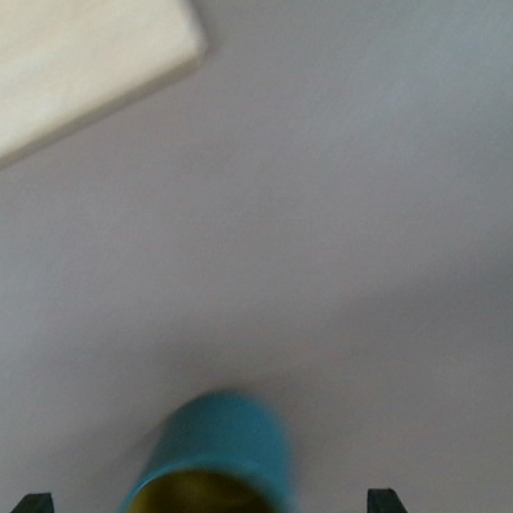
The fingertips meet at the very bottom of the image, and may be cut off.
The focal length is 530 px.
- From fingertips to the cup, what's the distance? In centimeters, please. Use a full sentence.
- The gap from the gripper tips to the cup is around 16.1 cm.
